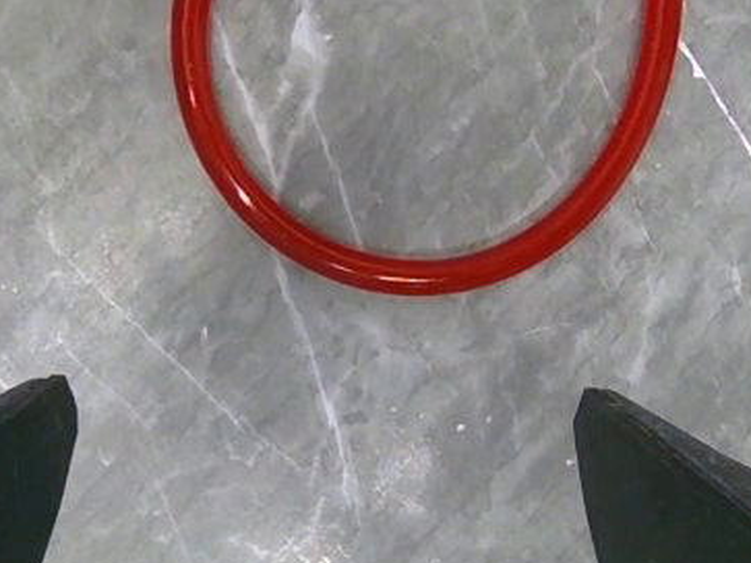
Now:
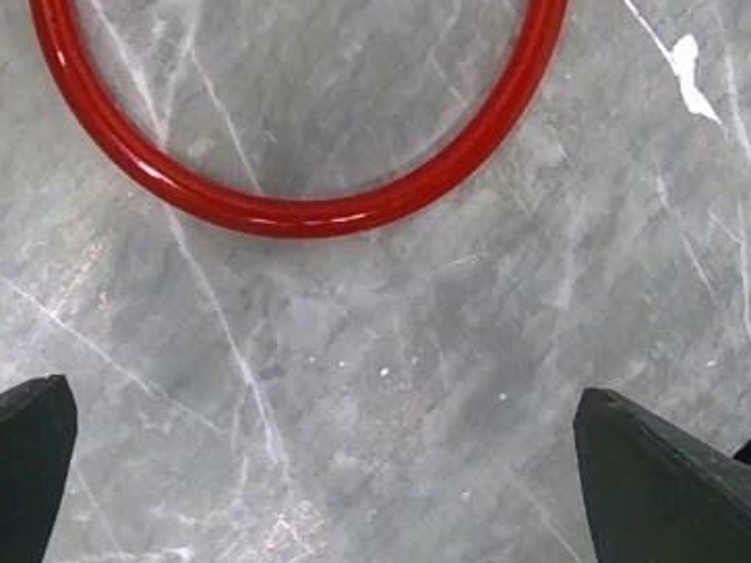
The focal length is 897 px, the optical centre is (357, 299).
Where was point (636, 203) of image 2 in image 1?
[711, 290]
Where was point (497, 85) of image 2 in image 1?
[592, 168]
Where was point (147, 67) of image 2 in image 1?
[270, 122]
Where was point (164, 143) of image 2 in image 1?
[278, 194]
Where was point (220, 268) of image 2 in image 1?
[317, 314]
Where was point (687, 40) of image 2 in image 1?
out of view
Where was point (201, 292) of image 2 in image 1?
[297, 336]
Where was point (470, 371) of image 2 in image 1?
[541, 434]
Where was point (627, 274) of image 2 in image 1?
[698, 356]
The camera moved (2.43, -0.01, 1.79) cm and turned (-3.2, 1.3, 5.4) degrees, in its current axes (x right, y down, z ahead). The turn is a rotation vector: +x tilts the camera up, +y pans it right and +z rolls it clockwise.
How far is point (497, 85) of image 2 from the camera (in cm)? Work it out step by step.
In image 1: (592, 168)
Lens distortion: small
Without the rotation = (592, 168) rotated by (3.2, -1.3, -5.4) degrees = (557, 97)
Parallax in x = 557 - 497 = 60 px
Pixels from centre = 557 - 357 = 200 px
Depth = (focal length * move right - pixels from centre * move ahead) / parallax = (897 * 2.43 - 200 * 1.79) / 60 = (2179.71 - 358) / 60 = 1821.71 / 60 = 30.4 cm
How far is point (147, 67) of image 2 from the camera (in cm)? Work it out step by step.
In image 1: (270, 122)
Lens distortion: small
Without the rotation = (270, 122) rotated by (3.2, -1.3, -5.4) degrees = (229, 79)
Parallax in x = 229 - 147 = 82 px
Pixels from centre = 229 - 357 = -128 px
Depth = (focal length * move right - pixels from centre * move ahead) / parallax = (897 * 2.43 - (-128) * 1.79) / 82 = (2179.71 - (-229.12)) / 82 = 2408.83 / 82 = 29.4 cm
